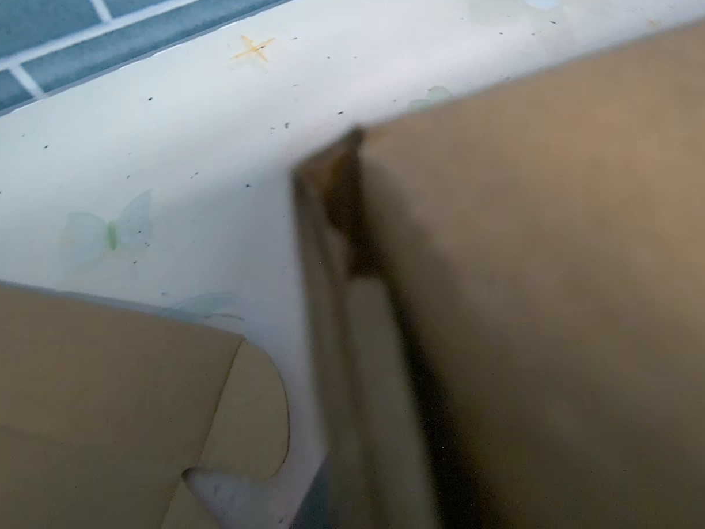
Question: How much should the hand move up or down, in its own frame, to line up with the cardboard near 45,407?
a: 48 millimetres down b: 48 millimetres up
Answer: a

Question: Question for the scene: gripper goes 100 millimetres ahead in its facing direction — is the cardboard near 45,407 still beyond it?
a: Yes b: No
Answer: b

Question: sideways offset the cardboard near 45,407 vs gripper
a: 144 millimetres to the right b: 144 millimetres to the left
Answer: b

